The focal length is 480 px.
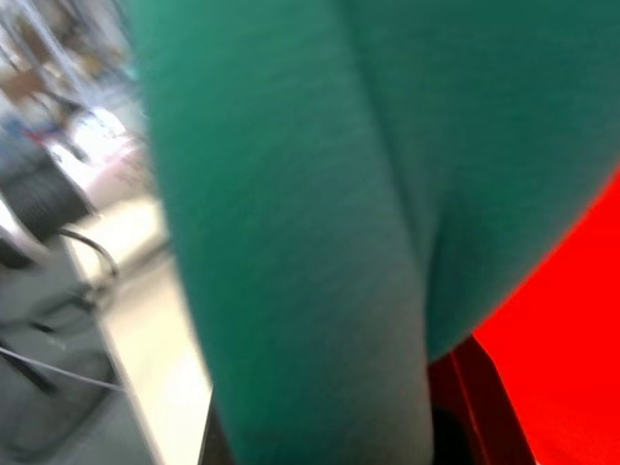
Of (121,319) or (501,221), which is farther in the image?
(121,319)

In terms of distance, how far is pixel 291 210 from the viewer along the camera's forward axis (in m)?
0.049

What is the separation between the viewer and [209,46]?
0.152 feet

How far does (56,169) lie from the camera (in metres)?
0.326

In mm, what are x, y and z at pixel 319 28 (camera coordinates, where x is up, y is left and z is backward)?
(20, -1, -48)

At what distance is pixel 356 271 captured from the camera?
0.169 ft

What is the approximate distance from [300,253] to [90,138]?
33.8cm

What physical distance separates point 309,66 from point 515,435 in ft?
0.166

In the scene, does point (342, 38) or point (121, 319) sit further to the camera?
point (121, 319)

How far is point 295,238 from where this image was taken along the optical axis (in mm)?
49

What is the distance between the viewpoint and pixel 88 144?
33.8 cm

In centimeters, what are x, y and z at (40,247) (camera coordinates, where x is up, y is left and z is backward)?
(-1.0, 18.3, -32.4)

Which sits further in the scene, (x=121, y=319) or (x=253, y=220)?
(x=121, y=319)

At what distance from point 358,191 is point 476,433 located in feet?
0.111

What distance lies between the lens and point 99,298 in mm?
414

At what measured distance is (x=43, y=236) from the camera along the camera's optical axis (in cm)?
32.5

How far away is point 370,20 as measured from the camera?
0.051 m

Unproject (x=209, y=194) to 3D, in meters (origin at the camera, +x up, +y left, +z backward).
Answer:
(0.004, 0.010, -0.049)

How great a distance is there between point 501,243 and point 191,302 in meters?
0.038
